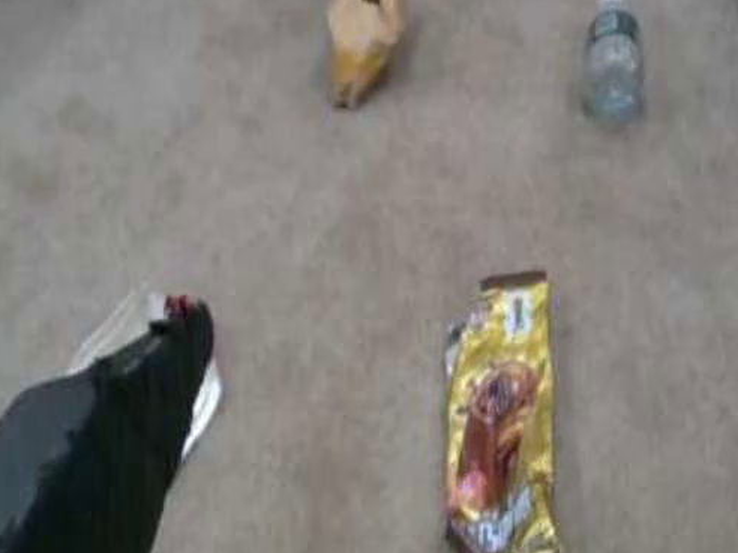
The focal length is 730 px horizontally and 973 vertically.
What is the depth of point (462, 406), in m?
0.47
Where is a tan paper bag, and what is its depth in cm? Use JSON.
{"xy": [366, 18], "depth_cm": 74.2}
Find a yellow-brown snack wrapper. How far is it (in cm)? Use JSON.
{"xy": [501, 427], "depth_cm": 45.9}
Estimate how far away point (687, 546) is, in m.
0.42
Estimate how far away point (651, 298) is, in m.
0.55
